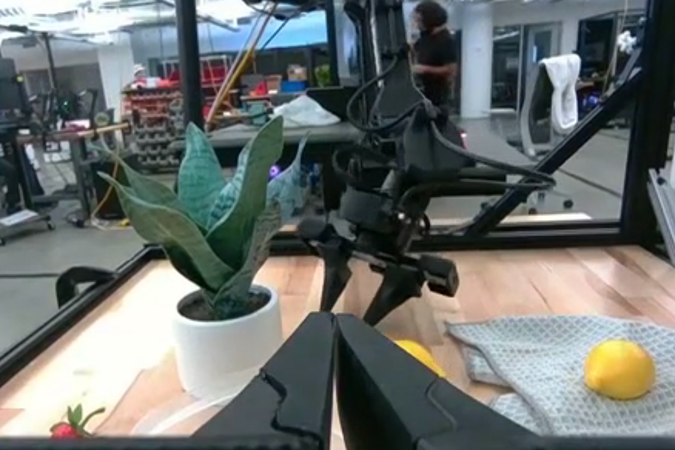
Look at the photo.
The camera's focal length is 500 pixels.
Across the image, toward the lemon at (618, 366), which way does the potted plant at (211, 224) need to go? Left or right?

right

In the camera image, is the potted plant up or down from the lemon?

up

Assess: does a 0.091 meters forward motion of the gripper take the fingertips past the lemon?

no

